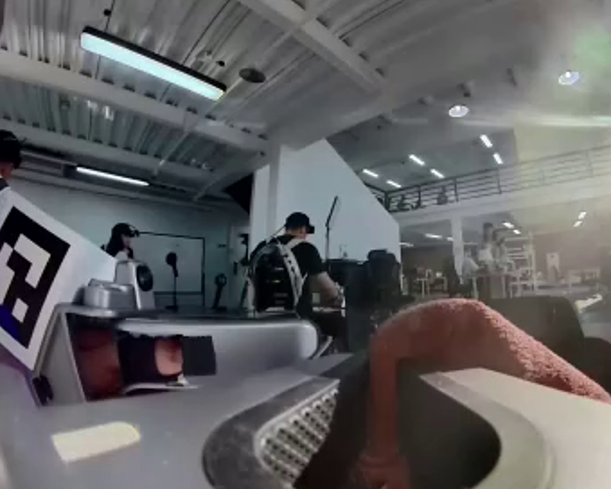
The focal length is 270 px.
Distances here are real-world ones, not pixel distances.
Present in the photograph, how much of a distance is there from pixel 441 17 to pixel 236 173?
3388 mm

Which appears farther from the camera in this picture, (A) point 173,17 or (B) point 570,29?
(A) point 173,17

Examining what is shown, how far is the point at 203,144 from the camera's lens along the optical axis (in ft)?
11.976

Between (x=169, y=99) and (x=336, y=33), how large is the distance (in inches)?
77.64

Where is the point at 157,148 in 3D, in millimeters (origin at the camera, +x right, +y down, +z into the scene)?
(-2182, -1299, 3770)

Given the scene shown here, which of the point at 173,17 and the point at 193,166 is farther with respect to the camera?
the point at 193,166

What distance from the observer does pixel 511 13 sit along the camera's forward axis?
1.126m

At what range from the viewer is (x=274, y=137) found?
3342mm

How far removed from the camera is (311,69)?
7.073 feet

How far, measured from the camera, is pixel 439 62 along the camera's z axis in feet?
5.377

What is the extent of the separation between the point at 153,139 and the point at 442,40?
365.9 centimetres

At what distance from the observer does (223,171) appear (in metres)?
4.253

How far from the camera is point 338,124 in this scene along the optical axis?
8.468 feet

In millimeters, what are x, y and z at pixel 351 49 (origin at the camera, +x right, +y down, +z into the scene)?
(279, -1558, 1849)

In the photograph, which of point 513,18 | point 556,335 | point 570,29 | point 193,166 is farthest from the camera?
point 193,166

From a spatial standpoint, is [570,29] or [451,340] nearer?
[451,340]

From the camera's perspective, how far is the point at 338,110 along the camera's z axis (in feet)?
8.219

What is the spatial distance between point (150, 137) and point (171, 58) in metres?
1.649

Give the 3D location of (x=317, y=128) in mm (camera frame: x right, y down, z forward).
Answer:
(81, -1226, 2768)

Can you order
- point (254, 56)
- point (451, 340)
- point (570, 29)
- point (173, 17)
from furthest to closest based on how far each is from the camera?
point (254, 56), point (173, 17), point (570, 29), point (451, 340)

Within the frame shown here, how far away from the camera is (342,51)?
1.795 metres

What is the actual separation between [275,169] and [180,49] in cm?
165.9

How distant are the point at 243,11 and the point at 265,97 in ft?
3.478
